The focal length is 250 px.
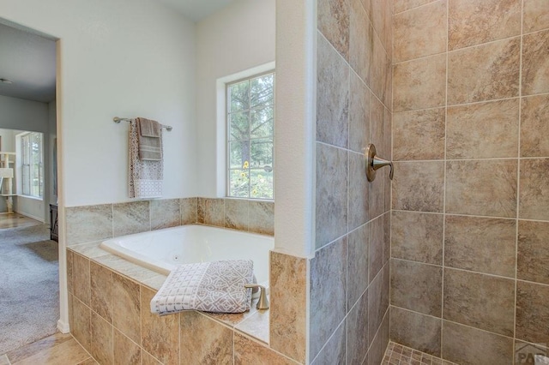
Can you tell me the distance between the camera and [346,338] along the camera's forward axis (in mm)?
946

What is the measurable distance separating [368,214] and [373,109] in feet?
1.75

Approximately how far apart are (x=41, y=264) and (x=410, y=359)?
14.0 feet

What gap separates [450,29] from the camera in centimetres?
147

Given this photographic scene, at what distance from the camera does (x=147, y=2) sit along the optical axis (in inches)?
92.6

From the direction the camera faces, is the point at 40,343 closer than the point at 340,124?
No

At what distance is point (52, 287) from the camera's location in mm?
2604

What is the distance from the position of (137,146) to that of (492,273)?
8.79ft

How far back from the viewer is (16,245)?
4.15m

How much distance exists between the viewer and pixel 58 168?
73.1 inches

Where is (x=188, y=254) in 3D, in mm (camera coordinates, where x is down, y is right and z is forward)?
(713, -848, 2463)

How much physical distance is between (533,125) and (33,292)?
13.5 feet

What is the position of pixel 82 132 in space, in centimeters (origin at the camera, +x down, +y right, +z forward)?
(-39, -148, 193)

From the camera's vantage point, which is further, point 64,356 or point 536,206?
point 64,356

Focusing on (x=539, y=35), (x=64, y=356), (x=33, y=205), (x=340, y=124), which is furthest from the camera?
(x=33, y=205)

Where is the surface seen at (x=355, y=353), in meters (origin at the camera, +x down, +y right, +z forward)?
(0.71, 0.34, 1.04)

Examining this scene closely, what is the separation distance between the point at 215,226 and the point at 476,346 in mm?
2188

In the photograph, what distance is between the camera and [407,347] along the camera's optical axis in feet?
5.38

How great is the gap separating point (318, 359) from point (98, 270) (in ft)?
4.78

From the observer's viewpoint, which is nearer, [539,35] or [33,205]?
[539,35]

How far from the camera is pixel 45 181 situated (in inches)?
227

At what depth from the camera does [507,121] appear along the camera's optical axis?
1338 millimetres

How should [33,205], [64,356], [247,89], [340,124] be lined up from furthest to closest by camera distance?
[33,205], [247,89], [64,356], [340,124]
